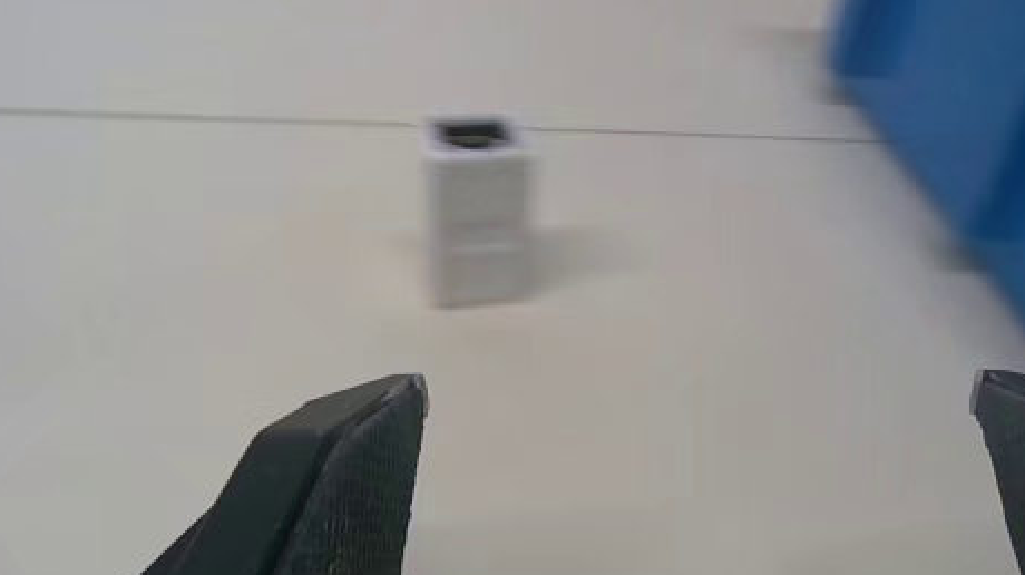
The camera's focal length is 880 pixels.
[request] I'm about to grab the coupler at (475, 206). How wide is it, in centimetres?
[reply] 2.0 centimetres
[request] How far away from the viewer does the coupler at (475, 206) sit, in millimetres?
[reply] 170 millimetres
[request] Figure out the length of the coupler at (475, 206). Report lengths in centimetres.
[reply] 3.8 centimetres
